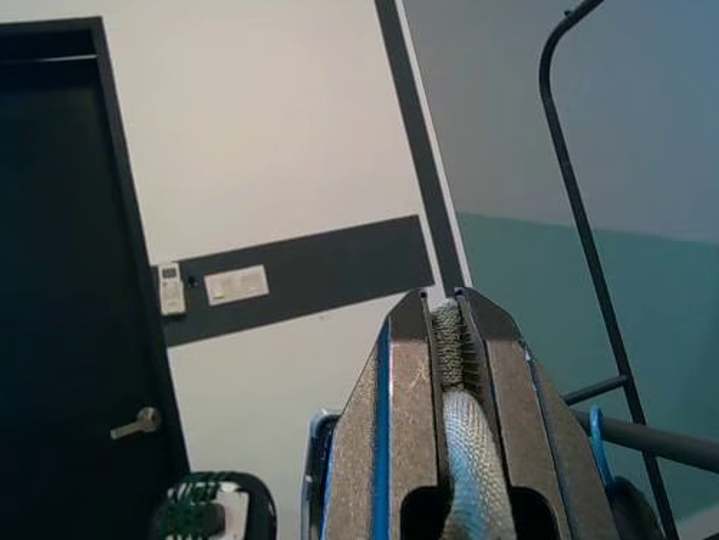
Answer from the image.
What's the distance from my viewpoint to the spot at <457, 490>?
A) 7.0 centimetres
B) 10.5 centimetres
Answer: A)
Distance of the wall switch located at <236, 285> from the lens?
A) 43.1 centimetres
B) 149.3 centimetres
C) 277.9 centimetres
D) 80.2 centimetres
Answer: B)
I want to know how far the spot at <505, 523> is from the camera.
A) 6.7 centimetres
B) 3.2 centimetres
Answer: A)
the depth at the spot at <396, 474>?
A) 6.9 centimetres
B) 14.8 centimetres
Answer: A)
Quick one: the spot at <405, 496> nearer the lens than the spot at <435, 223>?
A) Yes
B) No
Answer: A)
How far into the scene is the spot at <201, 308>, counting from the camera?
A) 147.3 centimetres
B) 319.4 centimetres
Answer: A)
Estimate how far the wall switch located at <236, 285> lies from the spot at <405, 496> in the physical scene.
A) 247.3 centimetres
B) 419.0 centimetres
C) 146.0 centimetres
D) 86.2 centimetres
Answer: C)
